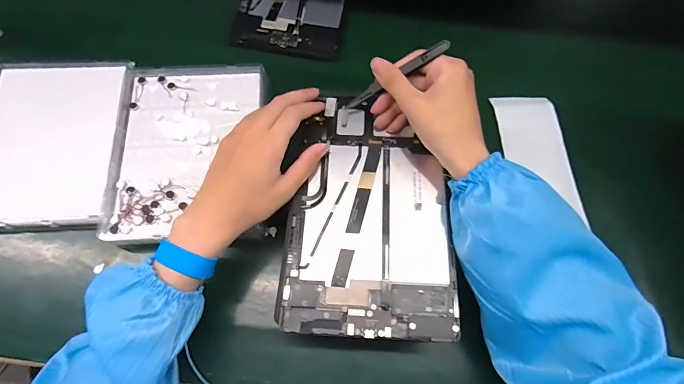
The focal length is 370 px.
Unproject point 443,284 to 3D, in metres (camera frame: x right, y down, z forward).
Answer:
(0.088, 0.081, 0.325)

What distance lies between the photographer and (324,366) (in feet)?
1.231

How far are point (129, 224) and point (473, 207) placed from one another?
0.342 m

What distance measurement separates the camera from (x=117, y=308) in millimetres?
296

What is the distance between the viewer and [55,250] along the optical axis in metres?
0.406

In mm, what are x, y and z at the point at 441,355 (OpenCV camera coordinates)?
(102, 167, 381)

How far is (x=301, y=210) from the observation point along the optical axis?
1.166 feet

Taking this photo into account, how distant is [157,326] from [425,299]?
0.724ft

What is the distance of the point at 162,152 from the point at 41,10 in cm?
53.6

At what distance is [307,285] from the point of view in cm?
32.6

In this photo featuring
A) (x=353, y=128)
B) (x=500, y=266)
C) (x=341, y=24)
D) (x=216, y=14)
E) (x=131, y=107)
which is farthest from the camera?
(x=216, y=14)

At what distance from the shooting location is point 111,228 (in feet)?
1.265

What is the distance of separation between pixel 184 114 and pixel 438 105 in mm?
294

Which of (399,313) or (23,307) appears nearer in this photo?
(399,313)

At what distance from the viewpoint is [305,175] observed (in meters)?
0.356

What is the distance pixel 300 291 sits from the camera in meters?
0.324

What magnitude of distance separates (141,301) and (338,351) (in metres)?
0.192

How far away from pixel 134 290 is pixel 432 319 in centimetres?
24.7

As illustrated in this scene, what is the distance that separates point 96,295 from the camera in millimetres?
303

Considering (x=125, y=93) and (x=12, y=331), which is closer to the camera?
(x=12, y=331)

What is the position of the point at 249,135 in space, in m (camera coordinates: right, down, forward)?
(-0.084, -0.051, 0.337)

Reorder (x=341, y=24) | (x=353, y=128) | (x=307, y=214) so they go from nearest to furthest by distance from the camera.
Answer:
1. (x=307, y=214)
2. (x=353, y=128)
3. (x=341, y=24)

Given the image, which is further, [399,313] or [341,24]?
[341,24]
